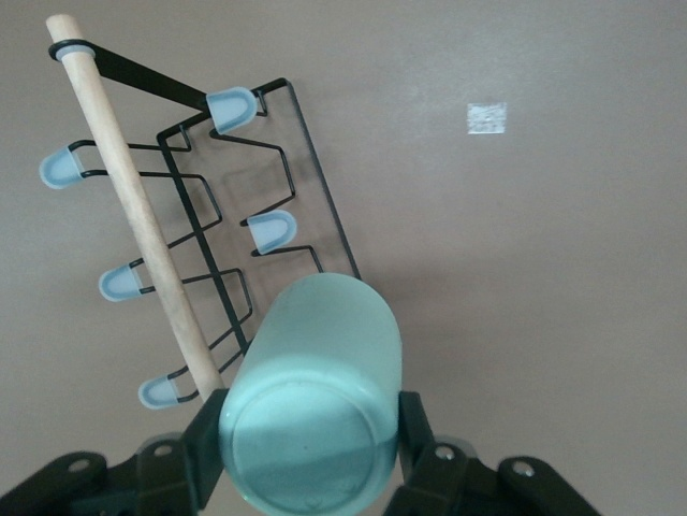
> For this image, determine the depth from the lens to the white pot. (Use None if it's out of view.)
None
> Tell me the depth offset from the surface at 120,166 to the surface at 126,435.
9.8 inches farther.
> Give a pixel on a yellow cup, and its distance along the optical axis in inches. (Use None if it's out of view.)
None
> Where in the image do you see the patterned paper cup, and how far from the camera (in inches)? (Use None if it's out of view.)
None
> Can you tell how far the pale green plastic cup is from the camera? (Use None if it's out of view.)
It's about 5.1 inches away.
